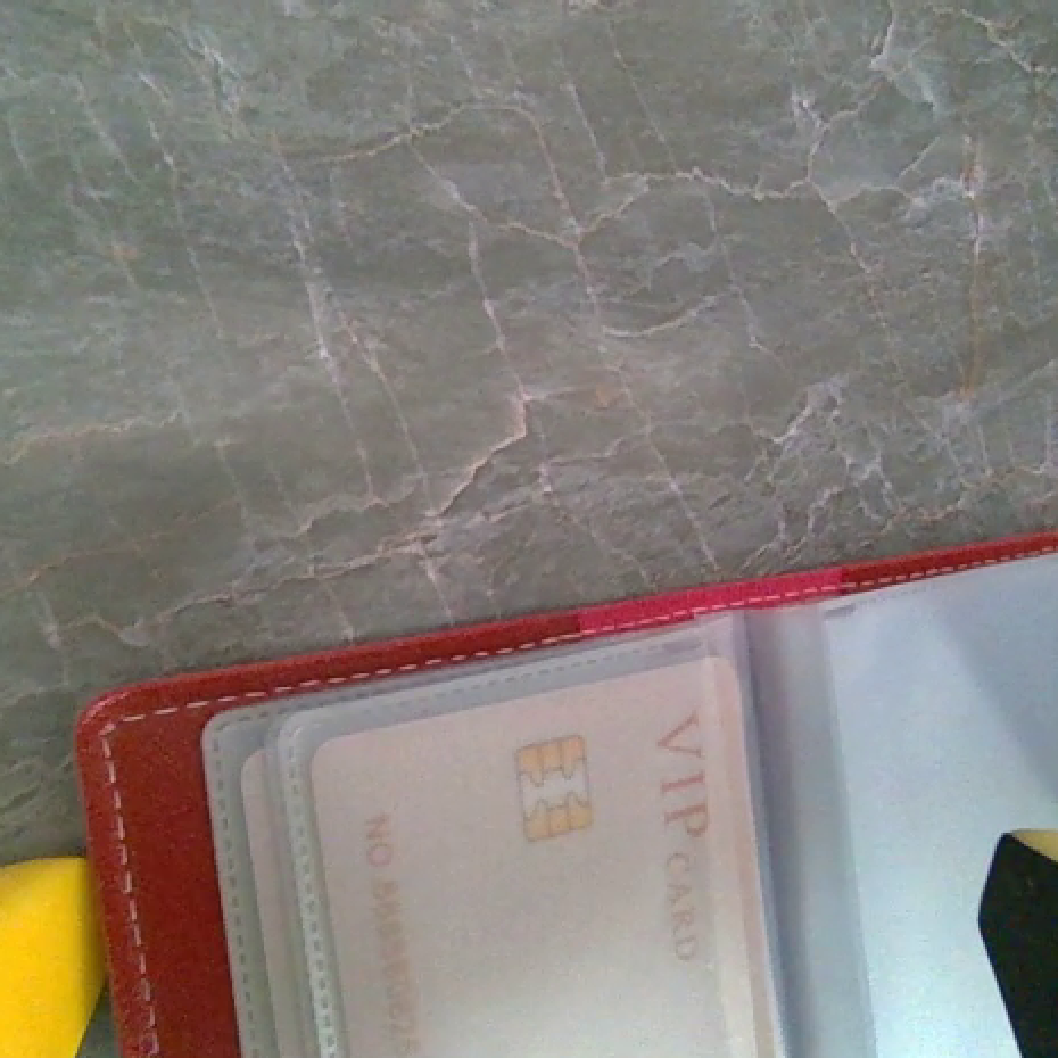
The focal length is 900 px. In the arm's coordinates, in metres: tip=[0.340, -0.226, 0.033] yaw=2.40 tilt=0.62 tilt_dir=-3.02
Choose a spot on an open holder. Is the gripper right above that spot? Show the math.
Open holder: at (153, 865)
Going straight down, the gripper lands at: (501, 847)
Gap right in the image ≈ -0.037 m
Gap up in the image ≈ 0.002 m
Image right, in the arm's axes = (cos(yaw), sin(yaw)) = (cos(2.40), sin(2.40)) = (-0.737, 0.675)
Image up, in the arm's axes = (-sin(yaw), cos(yaw)) = (-0.675, -0.737)
Move = gap right · image right + gap up · image up = -0.037 · (-0.737, 0.675) + 0.002 · (-0.675, -0.737) = (0.026, -0.026) m
New position = tip + move = (0.340, -0.226) + (0.026, -0.026) = (0.366, -0.252) m
Length of the move = √(0.026² + (-0.026)²) = 0.037 m
Lined up (within 0.02 m)? 0.037 ≥ 0.02, so no
